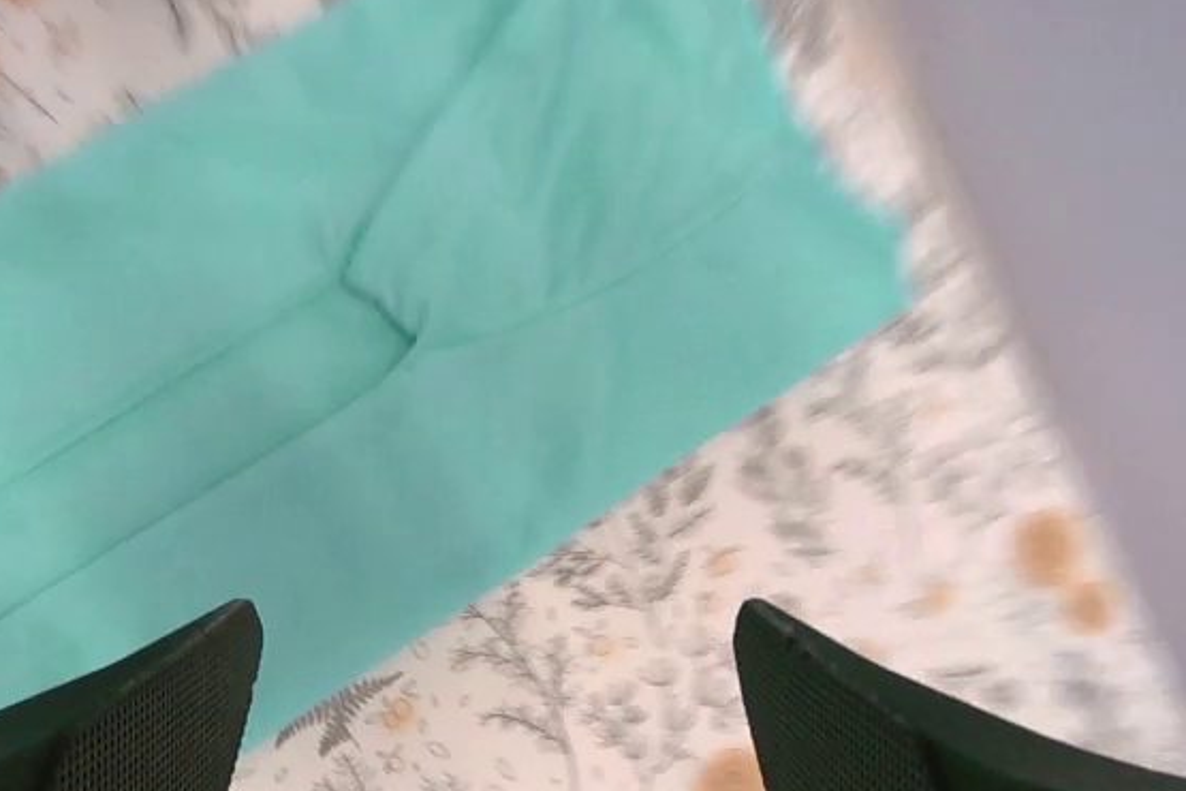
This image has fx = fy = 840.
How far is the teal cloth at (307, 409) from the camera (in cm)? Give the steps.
Real size ≈ 24.0 cm
Edges: (145, 115), (428, 627)
Apparent size = √((428 − 145)² + (627 − 115)²) = 585 px
Distance = focal length × real size / apparent size = 840 × 24.0 / 585 = 34.5 cm
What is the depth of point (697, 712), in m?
0.390
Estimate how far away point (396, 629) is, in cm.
36.0
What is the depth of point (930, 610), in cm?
41.0
